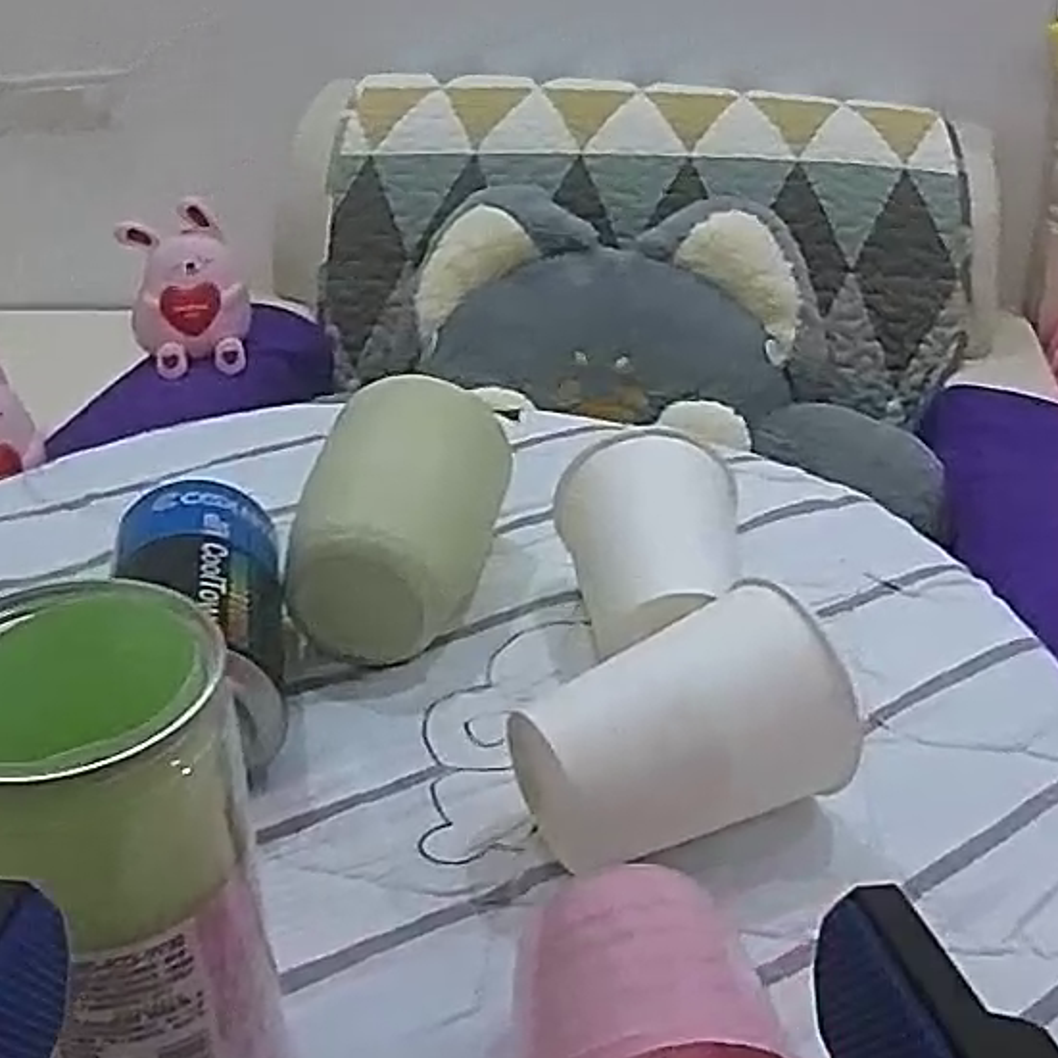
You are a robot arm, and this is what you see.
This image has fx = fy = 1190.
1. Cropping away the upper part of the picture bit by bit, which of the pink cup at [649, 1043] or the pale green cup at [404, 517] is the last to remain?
the pink cup
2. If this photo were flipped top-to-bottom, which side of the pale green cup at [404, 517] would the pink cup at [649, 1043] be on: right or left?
right
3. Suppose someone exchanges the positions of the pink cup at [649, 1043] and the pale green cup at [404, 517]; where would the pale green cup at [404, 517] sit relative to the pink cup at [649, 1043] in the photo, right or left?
right
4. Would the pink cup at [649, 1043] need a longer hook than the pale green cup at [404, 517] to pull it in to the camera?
no
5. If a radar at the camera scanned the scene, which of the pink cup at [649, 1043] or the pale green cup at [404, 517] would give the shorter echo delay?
the pink cup
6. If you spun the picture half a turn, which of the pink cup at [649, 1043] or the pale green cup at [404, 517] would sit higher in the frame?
the pink cup
